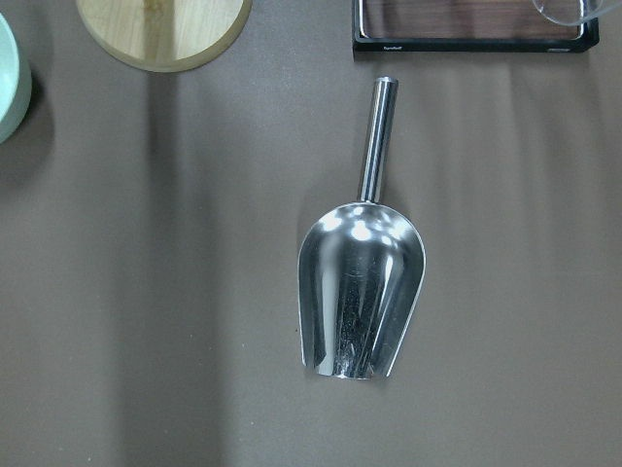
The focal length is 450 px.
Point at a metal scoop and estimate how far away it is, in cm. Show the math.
Location: (362, 258)
Edges: (311, 227), (414, 227)
Apparent size = 414 - 311 = 103 px
True size: about 7.9 cm
Depth = focal length * true size / apparent size = 450 * 7.9 / 103 = 34.5 cm
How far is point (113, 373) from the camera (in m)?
0.369
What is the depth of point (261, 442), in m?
0.372
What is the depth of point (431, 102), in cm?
39.3
